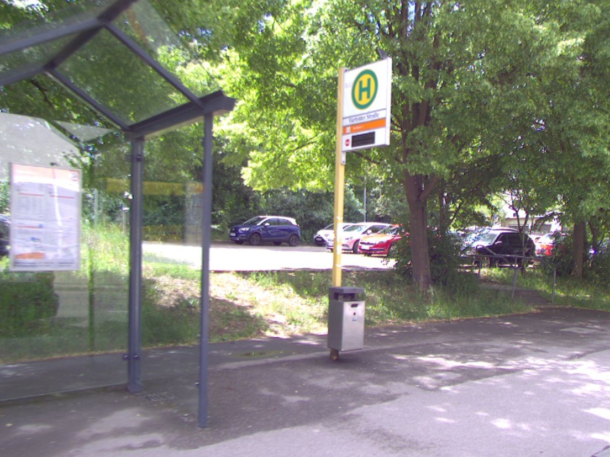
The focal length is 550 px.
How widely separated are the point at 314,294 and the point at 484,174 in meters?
5.21

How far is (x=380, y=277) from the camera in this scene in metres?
13.6

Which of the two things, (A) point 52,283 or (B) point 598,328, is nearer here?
(A) point 52,283

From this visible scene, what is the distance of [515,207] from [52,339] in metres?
14.4

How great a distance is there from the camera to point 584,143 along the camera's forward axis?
938 cm

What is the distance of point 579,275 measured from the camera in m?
18.0

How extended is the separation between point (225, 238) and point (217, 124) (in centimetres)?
2699

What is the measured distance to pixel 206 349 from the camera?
7068 mm

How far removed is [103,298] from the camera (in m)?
8.87

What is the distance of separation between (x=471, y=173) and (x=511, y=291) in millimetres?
3307

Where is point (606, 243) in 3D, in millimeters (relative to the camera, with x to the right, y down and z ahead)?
(10847, 513, 19196)

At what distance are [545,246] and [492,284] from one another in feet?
16.4

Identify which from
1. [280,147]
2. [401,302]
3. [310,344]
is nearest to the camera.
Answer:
[310,344]

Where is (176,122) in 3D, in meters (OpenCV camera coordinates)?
(-1.01, -0.80, 4.43)

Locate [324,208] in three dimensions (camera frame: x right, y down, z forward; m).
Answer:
(1.29, -1.21, 35.40)

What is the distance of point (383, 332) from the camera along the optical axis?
8.62 meters

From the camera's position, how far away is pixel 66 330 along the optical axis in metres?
7.55

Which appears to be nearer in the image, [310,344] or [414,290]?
[310,344]

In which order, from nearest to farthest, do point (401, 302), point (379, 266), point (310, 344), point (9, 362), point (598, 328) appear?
point (9, 362)
point (310, 344)
point (598, 328)
point (401, 302)
point (379, 266)

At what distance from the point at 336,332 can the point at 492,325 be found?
460 cm

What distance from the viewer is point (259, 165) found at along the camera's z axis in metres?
16.2

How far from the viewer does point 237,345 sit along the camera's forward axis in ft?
24.1

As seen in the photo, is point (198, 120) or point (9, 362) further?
point (9, 362)
